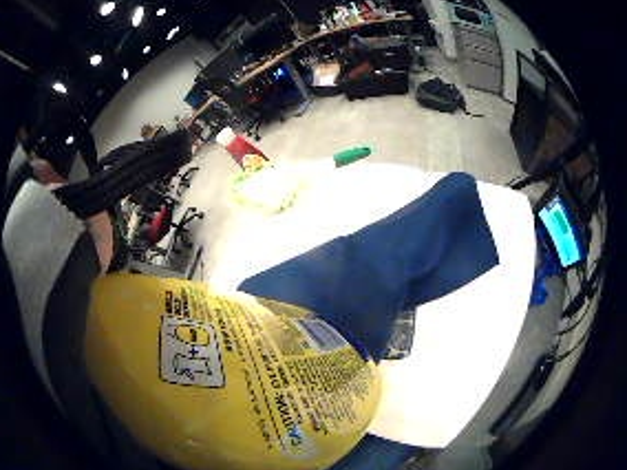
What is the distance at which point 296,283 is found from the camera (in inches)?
7.74

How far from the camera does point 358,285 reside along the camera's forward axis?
15.0cm

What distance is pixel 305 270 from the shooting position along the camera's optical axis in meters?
0.194

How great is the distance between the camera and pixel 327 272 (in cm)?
17.6

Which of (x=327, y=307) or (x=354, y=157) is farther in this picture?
(x=354, y=157)

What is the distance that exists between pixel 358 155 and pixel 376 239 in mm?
236

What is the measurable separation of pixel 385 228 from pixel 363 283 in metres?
0.054

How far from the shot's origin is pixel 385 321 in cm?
12.8

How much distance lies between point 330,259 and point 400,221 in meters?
0.081

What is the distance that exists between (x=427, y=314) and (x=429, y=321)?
1.0 centimetres

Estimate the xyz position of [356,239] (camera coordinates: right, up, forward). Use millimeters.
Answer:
(42, -4, 160)

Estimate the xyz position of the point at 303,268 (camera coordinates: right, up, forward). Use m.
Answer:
(-0.012, -0.040, 0.196)

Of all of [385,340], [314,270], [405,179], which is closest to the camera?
[385,340]

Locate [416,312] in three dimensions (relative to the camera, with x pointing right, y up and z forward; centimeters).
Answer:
(14.1, -10.5, 19.4)

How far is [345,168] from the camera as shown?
32.5 cm

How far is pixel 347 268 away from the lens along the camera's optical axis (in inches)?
6.33

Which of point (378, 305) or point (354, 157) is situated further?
point (354, 157)

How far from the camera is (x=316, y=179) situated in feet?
1.127

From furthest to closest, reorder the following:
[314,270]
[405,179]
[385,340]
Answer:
[405,179] > [314,270] > [385,340]

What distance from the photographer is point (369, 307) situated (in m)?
0.140

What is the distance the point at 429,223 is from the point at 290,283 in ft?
0.545

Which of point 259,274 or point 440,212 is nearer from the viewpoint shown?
point 440,212
